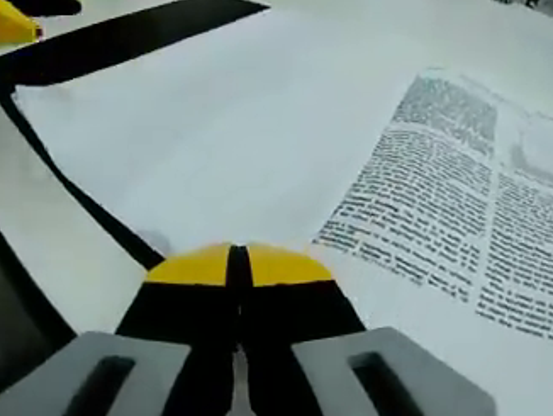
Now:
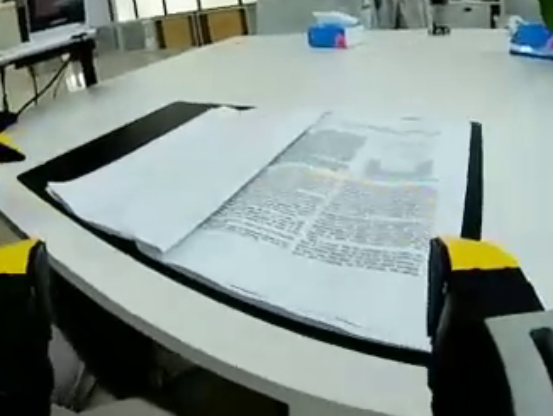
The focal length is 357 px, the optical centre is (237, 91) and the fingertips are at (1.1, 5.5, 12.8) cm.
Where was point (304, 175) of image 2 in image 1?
[445, 153]
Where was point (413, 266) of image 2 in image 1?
out of view
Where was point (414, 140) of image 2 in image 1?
[545, 126]
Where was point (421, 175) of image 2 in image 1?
out of view
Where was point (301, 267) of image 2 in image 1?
[499, 340]
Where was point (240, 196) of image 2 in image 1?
[368, 178]
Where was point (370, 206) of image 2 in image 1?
[543, 226]
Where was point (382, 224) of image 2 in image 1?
out of view
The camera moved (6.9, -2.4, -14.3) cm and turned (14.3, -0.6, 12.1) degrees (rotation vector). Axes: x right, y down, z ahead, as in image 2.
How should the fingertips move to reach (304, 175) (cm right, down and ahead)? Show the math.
In image 1: (445, 153)
Lens distortion: too large to triangulate
Depth by eye ≈ 30.3 cm
Right of the camera ≈ 5.8 cm
Down from the camera ≈ 7.4 cm
Offset = (right, down, depth) - fingertips = (5.8, 7.4, 30.3) - (1.1, 5.5, 12.8) = (4.7, 1.9, 17.5) cm
Would the fingertips close on that exact spot? no
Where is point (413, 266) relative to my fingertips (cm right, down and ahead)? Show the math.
In image 1: out of view, so can't triangulate
Depth by eye ≈ 17.4 cm
Right of the camera ≈ 10.3 cm
Down from the camera ≈ 10.3 cm
Offset = (right, down, depth) - fingertips = (10.3, 10.3, 17.4) - (1.1, 5.5, 12.8) = (9.2, 4.8, 4.6) cm
Would the fingertips close on that exact spot? no
